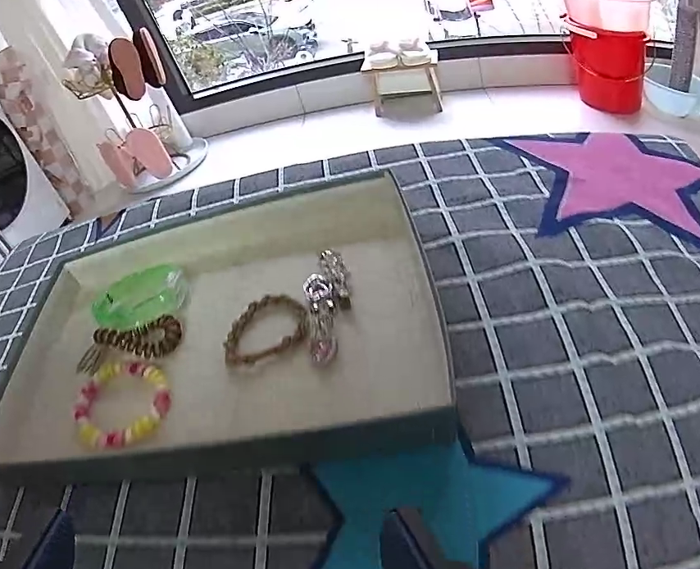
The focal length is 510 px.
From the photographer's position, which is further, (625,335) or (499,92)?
(499,92)

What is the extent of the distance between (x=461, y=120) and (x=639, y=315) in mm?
1553

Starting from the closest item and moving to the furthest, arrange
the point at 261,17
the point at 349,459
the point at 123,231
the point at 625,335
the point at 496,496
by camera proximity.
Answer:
the point at 496,496 → the point at 349,459 → the point at 625,335 → the point at 123,231 → the point at 261,17

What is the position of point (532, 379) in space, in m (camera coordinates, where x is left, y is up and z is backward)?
(-0.099, -0.045, -0.254)

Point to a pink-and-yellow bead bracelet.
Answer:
(122, 404)

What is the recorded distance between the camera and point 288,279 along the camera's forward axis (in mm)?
346

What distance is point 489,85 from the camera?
185.6cm

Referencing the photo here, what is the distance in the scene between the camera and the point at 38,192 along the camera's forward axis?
1635 mm

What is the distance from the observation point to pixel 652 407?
22.5cm

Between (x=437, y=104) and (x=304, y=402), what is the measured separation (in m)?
1.730

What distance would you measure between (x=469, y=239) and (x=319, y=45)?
182.5 centimetres

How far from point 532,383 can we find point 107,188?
2.050 meters

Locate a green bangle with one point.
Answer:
[141,298]

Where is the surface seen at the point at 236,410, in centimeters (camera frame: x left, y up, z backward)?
(6.3, -7.0, -26.9)

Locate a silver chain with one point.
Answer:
(325, 310)

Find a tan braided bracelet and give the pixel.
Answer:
(265, 330)

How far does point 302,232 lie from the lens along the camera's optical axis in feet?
1.231

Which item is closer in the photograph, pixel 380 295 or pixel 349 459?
pixel 349 459

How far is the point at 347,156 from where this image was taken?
466mm

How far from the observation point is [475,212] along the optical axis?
1.207 feet

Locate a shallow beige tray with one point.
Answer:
[428, 318]

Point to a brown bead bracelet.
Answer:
(141, 339)

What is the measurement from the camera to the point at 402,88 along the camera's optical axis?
1.798m
